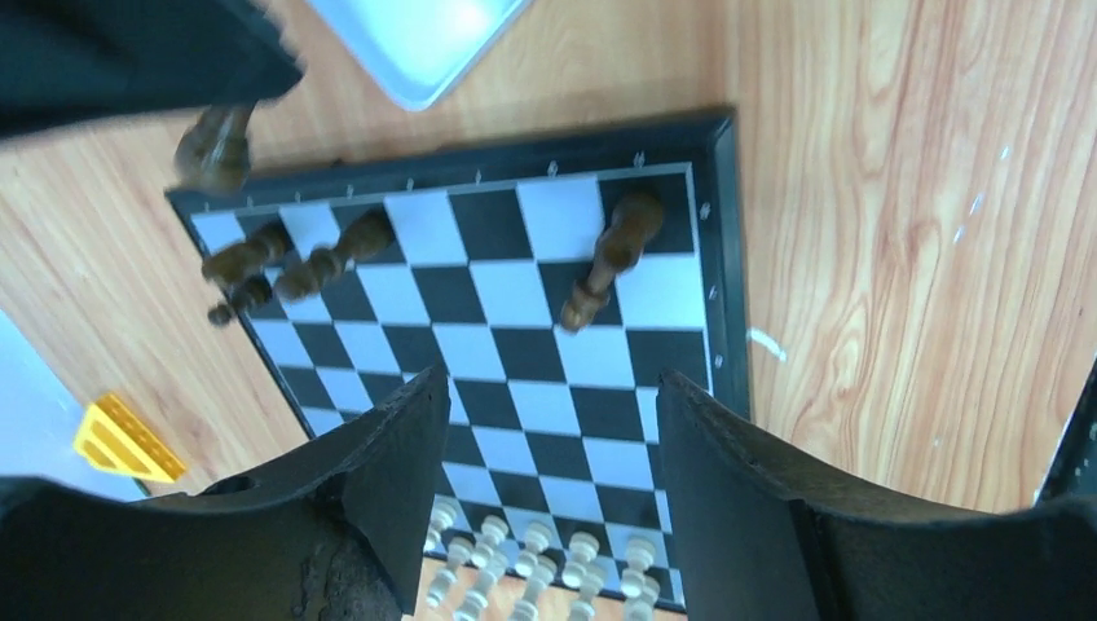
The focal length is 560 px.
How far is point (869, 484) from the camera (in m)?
0.080
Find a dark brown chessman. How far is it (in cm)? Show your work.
Pixel: (634, 227)
Edge pixels: (563, 328), (651, 197)
Apparent span = sqrt((651 - 563)^2 + (328 - 197)^2) = 158 px
Physical span ≈ 5.7 cm
Distance = focal length * physical span / apparent span = 560 * 5.7 / 158 = 20.2 cm
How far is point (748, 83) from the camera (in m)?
0.178
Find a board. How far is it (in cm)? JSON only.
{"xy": [497, 210], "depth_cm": 21.8}
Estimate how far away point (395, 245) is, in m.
0.246
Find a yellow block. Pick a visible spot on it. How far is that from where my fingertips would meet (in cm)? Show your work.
Where the fingertips would meet: at (553, 381), depth ≈ 14.9 cm
Yellow block: at (115, 443), depth ≈ 49.5 cm
Forward = object depth - fingertip depth = 49.5 - 14.9 = 34.6 cm
Right of the fingertips ≈ -39.5 cm
Down from the fingertips ≈ 9.6 cm
Distance = sqrt(forward^2 + right^2 + down^2) = sqrt(34.6^2 + (-39.5)^2 + 9.6^2) = 53.4 cm
